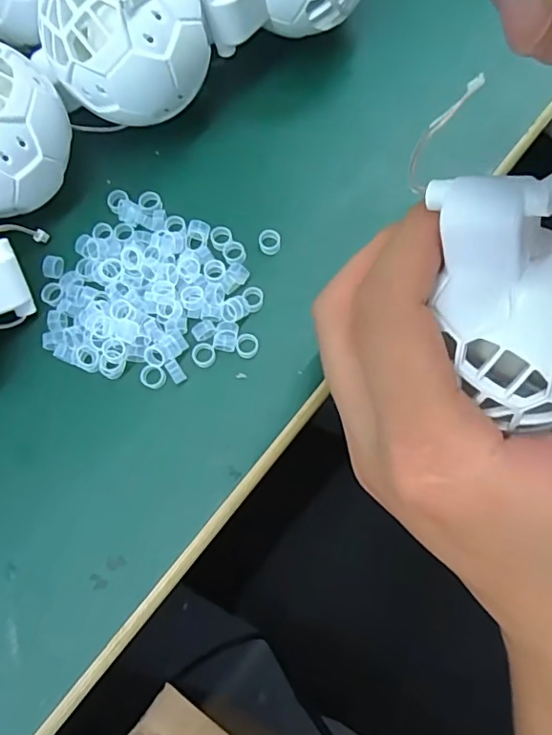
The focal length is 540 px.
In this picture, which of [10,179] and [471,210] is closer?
[471,210]

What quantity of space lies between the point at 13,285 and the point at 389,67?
19.6 centimetres

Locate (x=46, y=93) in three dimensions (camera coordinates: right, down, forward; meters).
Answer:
(-0.087, -0.104, 0.203)

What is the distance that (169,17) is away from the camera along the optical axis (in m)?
0.19

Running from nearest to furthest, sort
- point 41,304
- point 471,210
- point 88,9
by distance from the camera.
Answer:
point 471,210 → point 88,9 → point 41,304

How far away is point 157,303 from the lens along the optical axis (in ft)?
0.69

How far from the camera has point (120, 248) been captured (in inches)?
8.61

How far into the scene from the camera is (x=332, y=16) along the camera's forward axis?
0.735ft

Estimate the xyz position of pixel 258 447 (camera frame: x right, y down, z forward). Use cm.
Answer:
(-0.7, 3.0, 20.4)

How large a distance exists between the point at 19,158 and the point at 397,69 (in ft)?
0.58

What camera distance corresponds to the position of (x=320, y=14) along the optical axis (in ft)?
0.72

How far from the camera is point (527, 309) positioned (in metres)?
0.14

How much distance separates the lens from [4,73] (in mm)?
188

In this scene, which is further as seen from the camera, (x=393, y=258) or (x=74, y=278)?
(x=74, y=278)

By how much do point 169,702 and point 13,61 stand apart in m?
0.29

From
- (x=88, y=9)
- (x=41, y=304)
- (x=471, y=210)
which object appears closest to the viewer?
(x=471, y=210)

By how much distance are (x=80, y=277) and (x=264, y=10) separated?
0.13 m

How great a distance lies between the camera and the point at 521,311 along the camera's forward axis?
136 millimetres

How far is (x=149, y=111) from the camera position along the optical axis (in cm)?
21.5

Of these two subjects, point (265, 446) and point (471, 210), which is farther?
point (265, 446)

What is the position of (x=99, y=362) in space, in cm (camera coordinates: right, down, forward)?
(-6.8, -0.2, 20.8)

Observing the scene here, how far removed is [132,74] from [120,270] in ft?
0.24

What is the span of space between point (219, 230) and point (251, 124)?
57 mm
